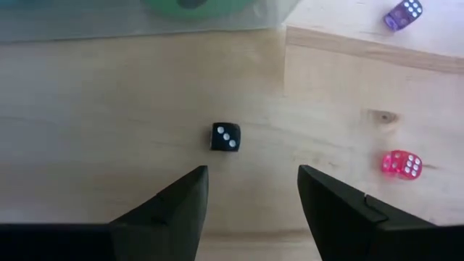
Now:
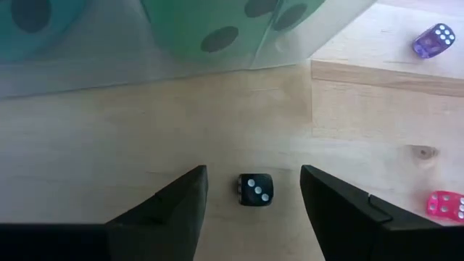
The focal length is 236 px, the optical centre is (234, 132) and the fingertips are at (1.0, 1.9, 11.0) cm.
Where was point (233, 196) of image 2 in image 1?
[204, 144]
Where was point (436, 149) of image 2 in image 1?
[397, 115]
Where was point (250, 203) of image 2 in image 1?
[219, 148]
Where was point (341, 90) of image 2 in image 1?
[313, 56]
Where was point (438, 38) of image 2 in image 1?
[407, 10]
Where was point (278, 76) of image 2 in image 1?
[254, 39]
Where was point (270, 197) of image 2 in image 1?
[237, 143]
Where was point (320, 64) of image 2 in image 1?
[296, 30]
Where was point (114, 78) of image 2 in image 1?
[99, 31]
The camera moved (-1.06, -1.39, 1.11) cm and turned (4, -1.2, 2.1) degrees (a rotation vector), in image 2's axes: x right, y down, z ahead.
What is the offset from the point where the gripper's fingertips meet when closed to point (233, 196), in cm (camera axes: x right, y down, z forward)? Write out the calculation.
Match in image 1: (204, 144)
Lens distortion: small
With the camera's turn undone = (204, 144) rotated by (-4, 1.2, -2.1) degrees = (210, 162)
Shift in y = 162 - 196 = -34 px
Pixels from centre = 162 - 132 = 30 px
Depth = (focal length * move down - pixels from centre * move ahead) / shift = (236 * (-1.39) - 30 * 1.11) / (-34) = (-328.04 - 33.3) / (-34) = -361.34 / (-34) = 10.6 cm
Right of the camera = (x - centre x) * depth / focal length = (233 - 234) * 10.6 / 236 = 0.0 cm
Down from the camera = (y - centre y) * depth / focal length = (196 - 132) * 10.6 / 236 = 2.9 cm
From the fingertips = (right, down, depth) - fingertips = (0.0, 2.9, 10.6) - (1.0, 1.9, 11.0) = (-1.0, 1.0, -0.4) cm
Between the fingers? yes
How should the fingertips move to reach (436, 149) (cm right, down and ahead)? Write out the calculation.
Match in image 1: (397, 115)
Lens distortion: small
With the camera's turn undone = (397, 115) rotated by (-4, 1.2, -2.1) degrees = (403, 125)
Shift in x = 403 - 436 = -33 px
Pixels from centre = 403 - 234 = 169 px
Depth = (focal length * move right - pixels from centre * move ahead) / shift = (236 * (-1.06) - 169 * 1.11) / (-33) = (-250.16 - 187.59) / (-33) = -437.75 / (-33) = 13.3 cm
Right of the camera: about 11.6 cm
Down from the camera: about 1.0 cm
From the fingertips = (right, down, depth) - fingertips = (11.6, 1.0, 13.3) - (1.0, 1.9, 11.0) = (10.6, -0.9, 2.3) cm
Between the fingers? no
